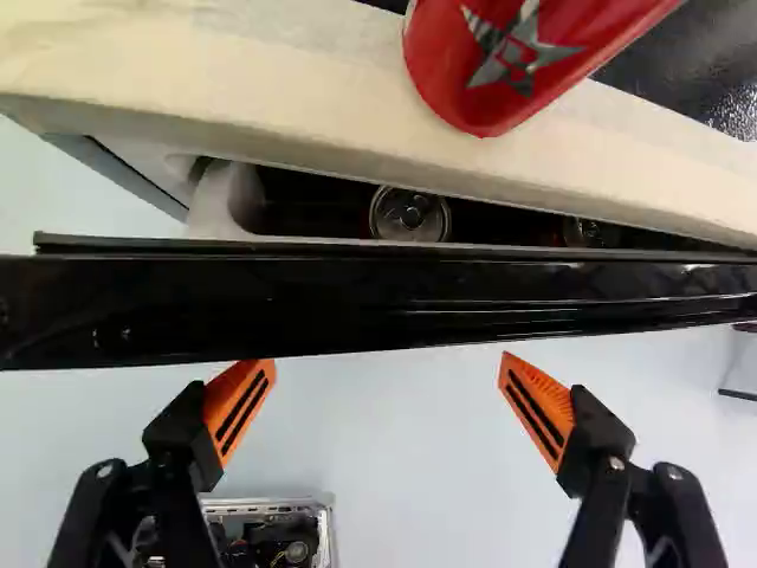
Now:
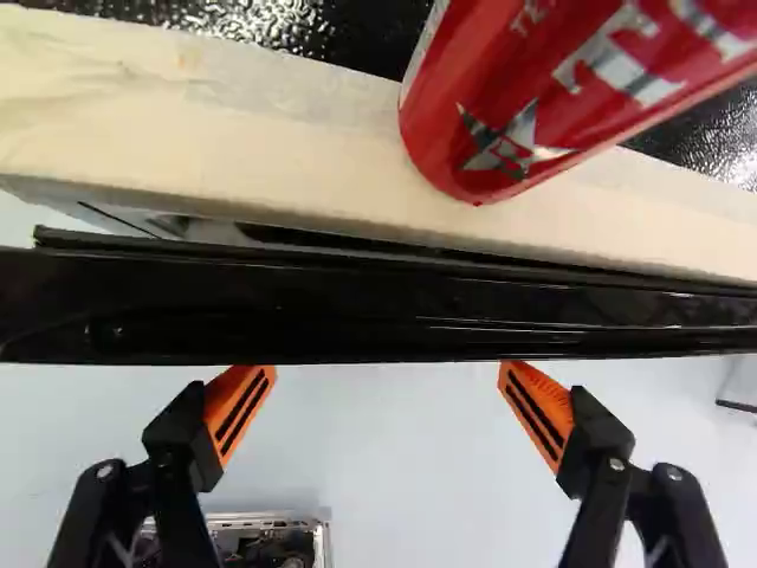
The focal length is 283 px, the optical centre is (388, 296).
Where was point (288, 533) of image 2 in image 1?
[292, 518]
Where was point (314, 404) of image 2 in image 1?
[317, 391]
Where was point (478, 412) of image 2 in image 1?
[481, 400]
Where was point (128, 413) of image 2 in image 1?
[133, 399]
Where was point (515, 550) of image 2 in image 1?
[517, 537]
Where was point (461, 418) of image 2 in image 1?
[464, 406]
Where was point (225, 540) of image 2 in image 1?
[230, 525]
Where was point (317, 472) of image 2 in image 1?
[321, 458]
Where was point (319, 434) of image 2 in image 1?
[323, 421]
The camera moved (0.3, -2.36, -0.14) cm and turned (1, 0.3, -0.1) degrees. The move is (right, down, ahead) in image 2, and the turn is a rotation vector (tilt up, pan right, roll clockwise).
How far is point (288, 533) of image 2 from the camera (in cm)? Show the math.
Same point in image 1: (292, 518)
Lens distortion: small
With the camera's turn undone = (292, 518) rotated by (-1, -0.3, 0.1) degrees = (289, 526)
Disparity in y = 526 - 533 = -7 px, too small to triangulate
Depth ≈ 74.1 cm
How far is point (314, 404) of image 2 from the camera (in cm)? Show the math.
Same point in image 1: (317, 391)
Lens distortion: small
With the camera's turn undone = (317, 391) rotated by (-1, -0.3, 0.1) degrees = (315, 397)
Disparity in y = 397 - 404 = -7 px, too small to triangulate
Depth ≈ 85.0 cm
